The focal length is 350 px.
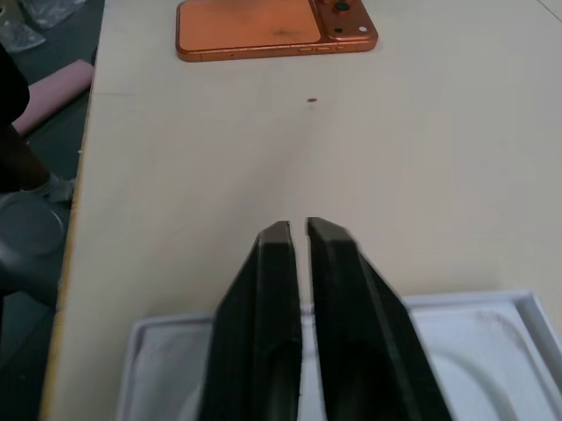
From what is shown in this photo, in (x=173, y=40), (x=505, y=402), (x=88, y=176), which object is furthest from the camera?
(x=173, y=40)

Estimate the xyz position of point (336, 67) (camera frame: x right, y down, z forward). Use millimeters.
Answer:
(47, -121, 295)

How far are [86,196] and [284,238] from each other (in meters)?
0.187

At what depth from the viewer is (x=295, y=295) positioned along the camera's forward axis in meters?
0.067

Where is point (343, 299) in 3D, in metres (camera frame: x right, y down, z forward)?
(0.012, 0.017, 0.067)

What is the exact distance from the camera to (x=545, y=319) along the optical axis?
17.2 centimetres

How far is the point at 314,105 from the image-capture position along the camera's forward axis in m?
0.267

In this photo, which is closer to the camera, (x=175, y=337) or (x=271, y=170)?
(x=175, y=337)

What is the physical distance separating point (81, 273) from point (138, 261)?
3.1cm

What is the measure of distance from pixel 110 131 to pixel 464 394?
268mm

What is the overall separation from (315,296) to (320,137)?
7.33 inches

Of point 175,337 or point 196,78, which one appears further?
point 196,78

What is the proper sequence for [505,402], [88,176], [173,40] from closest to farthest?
[505,402], [88,176], [173,40]

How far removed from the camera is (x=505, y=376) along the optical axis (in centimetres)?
16.1

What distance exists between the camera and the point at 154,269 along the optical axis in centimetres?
19.3

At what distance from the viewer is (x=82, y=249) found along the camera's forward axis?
0.199 meters

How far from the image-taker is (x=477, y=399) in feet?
0.512

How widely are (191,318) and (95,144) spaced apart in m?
0.151

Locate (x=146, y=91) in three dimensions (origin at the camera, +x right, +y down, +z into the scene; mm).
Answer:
(-108, -96, 278)

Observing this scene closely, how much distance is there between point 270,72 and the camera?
29.1cm

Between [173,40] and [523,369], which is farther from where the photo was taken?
[173,40]

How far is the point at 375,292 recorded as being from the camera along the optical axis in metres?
0.069
